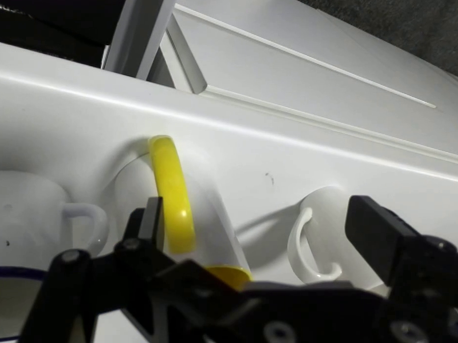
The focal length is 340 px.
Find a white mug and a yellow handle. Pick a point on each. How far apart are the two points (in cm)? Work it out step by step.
White mug: pixel (8, 229), depth ≈ 19.1 cm
Yellow handle: pixel (163, 154), depth ≈ 19.3 cm
Difference across the image ≈ 9.8 cm
Depth difference = 19.3 - 19.1 = 0.2 cm
Distance = √(difference across the image² + depth difference²) = √(9.8² + 0.2²) = 9.8 cm
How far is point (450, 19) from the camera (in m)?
1.34
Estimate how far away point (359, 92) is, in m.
0.49
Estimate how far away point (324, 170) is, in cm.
31.2
